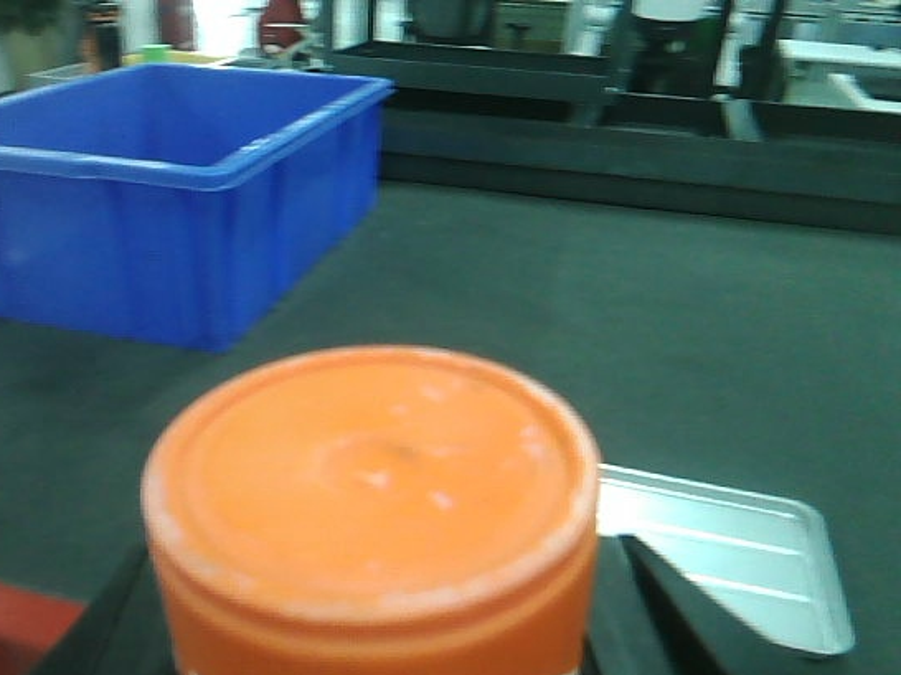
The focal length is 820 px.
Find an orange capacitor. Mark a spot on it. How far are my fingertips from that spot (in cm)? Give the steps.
Where the fingertips would meet: at (374, 571), depth ≈ 12.0 cm
Orange capacitor: at (370, 547), depth ≈ 7.4 cm
Forward = object depth − fingertip depth = 7.4 − 12.0 = -4.6 cm
Right of the fingertips ≈ 0.0 cm
Down from the fingertips ≈ -1.4 cm
Straight-line distance = √(forward² + right² + down²) = √((-4.6)² + 0.0² + (-1.4)²) = 4.8 cm
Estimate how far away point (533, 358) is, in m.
0.733
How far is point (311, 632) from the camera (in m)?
0.094
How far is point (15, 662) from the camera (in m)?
0.432
